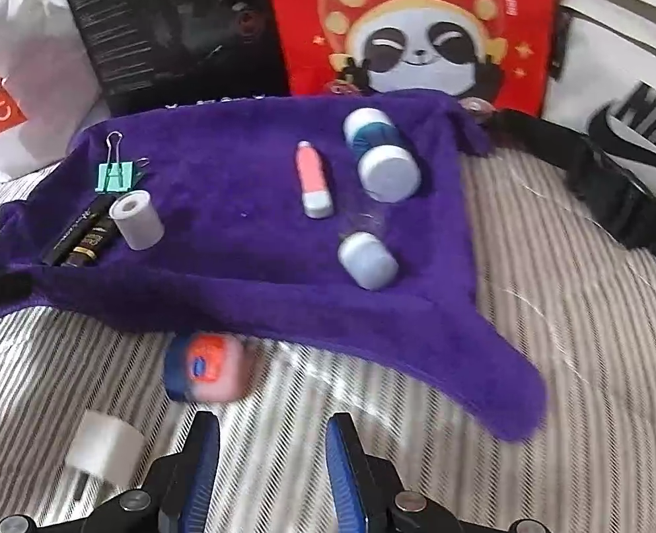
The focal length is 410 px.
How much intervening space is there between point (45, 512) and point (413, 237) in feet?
0.841

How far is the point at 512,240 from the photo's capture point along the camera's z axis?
0.241 metres

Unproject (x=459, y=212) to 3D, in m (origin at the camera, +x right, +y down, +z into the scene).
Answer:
(0.070, -0.030, 0.207)

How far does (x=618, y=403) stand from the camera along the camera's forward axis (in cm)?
16.1

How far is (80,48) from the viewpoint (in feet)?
1.097

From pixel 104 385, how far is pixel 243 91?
300mm

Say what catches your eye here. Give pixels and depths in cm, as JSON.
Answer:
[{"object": "ribbed grey-and-white striped bedcover", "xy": [595, 401], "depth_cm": 16.3}, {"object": "white plug adapter", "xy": [103, 450], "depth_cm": 14.0}]

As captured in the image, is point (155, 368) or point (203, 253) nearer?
point (155, 368)

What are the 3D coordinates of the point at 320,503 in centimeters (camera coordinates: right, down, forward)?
(-0.1, 9.6, 14.5)

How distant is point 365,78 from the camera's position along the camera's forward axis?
12.56 inches

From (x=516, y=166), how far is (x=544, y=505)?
0.824 feet

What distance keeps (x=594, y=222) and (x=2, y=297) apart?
376 millimetres

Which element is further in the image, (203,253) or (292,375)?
(203,253)

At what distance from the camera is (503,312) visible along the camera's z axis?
0.204m

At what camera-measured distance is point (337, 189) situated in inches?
10.86

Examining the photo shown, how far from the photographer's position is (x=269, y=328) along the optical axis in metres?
0.189

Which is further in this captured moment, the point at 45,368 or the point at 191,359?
the point at 45,368

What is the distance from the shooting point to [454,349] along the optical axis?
0.162 meters
